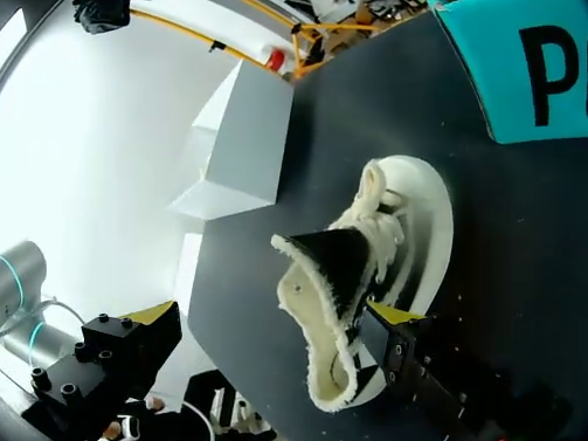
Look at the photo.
Estimate, in the real 3D scene, the distance from the spot at x=255, y=66 to the dark tongue at x=336, y=263.
Around 47.9 centimeters.
Quick one: depth of the spot at x=359, y=345?
Around 16.2 centimeters.
The spot at x=445, y=98 is how far from the spot at x=359, y=345?
Around 27.1 centimeters.
How far into the scene is the dark tongue at x=336, y=263, counting from the camera?
Around 15.2 centimeters.
Give the depth of the spot at x=317, y=359 relative to the camera.
Around 22.2 centimeters.
what depth is the spot at x=255, y=66 at
Around 45.2 centimeters.
